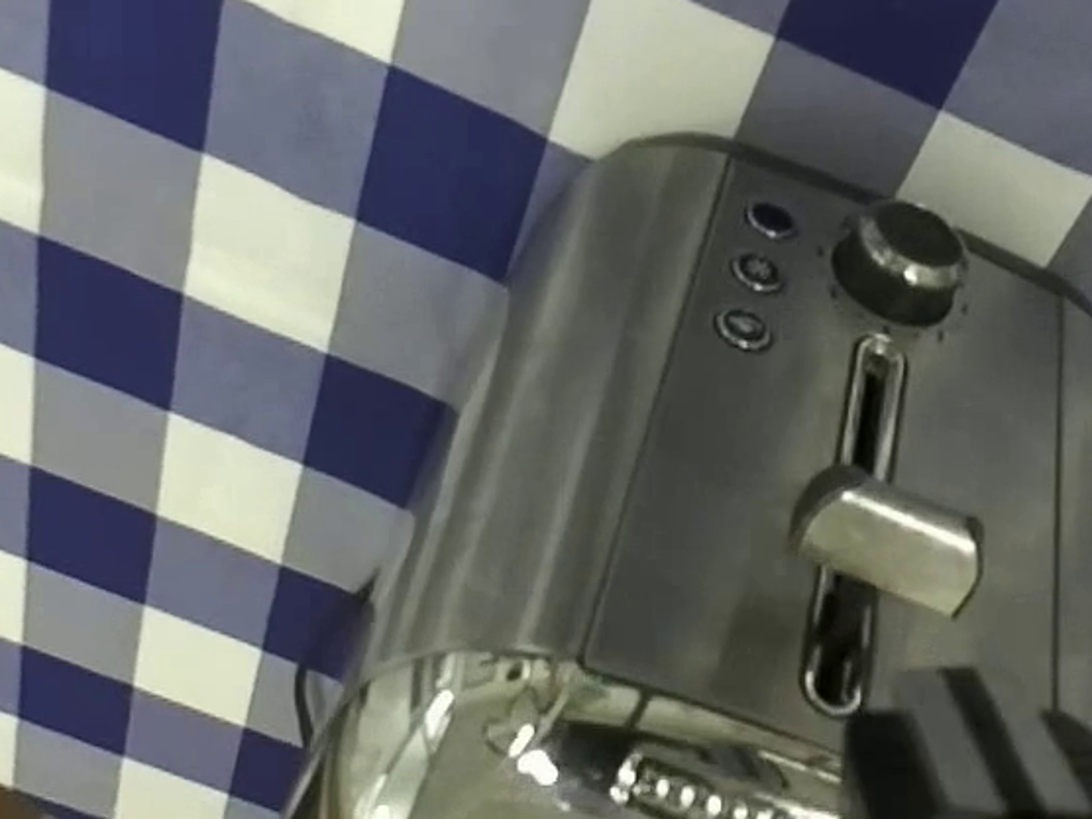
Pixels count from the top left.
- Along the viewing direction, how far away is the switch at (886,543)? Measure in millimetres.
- In camera coordinates, the switch at (886,543) has a depth of 240 mm.
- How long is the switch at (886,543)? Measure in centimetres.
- The longest visible dimension of the switch at (886,543) is 3.2 cm.
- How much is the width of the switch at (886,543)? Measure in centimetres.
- The switch at (886,543) measures 1.6 cm across.
